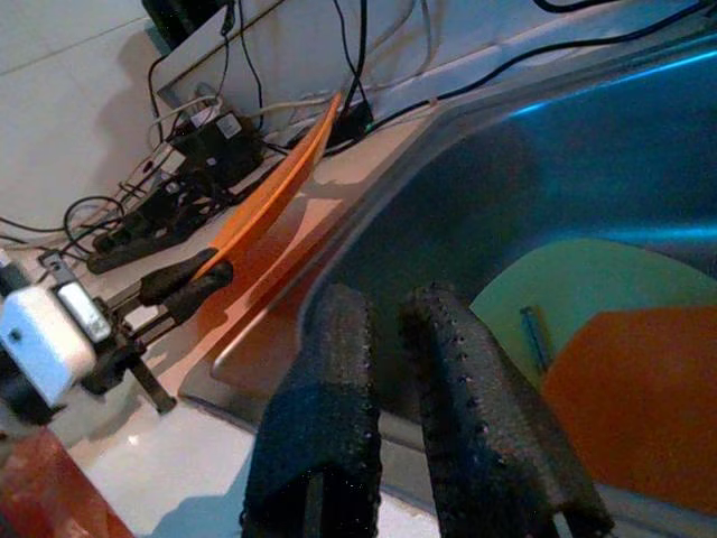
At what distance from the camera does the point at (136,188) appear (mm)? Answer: 756 mm
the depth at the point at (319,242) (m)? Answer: 0.383 m
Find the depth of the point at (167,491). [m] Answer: 0.207 m
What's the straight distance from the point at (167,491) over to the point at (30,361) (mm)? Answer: 93 mm
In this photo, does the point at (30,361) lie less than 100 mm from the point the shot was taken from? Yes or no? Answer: no
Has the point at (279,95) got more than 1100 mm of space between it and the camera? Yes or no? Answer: no
